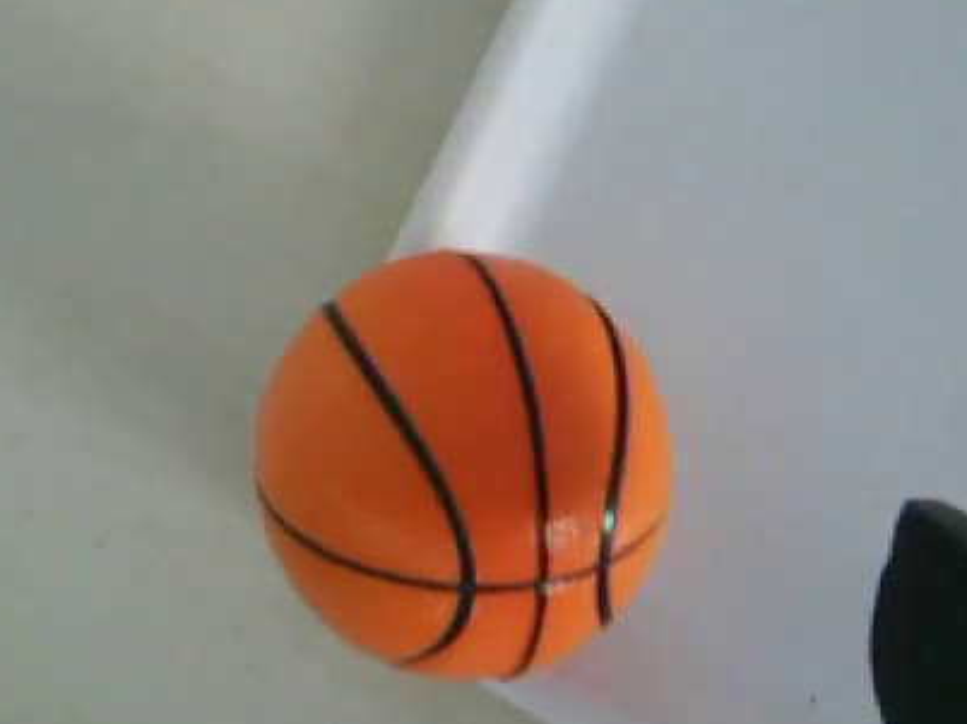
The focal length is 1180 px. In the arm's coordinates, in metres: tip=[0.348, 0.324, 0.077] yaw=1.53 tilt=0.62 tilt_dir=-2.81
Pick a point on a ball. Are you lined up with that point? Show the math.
Ball: pixel (463, 465)
Where the gripper would land, going straight down: (474, 576)
Offset right in the picture ≈ -0.002 m
Offset up in the picture ≈ 0.013 m
Picture right, in the arm's axes = (cos(yaw), sin(yaw)) = (cos(1.53), sin(1.53)) = (0.041, 0.999)
Picture up, in the arm's axes = (-sin(yaw), cos(yaw)) = (-0.999, 0.041)
Move = offset right × picture right + offset up × picture up = -0.002 × (0.041, 0.999) + 0.013 × (-0.999, 0.041) = (-0.013, -0.001) m
Goal = tip + move = (0.348, 0.324) + (-0.013, -0.001) = (0.335, 0.323) m
Length of the move = √((-0.013)² + (-0.001)²) = 0.013 m
Lined up (within 0.02 m)? 0.013 < 0.02, so yes
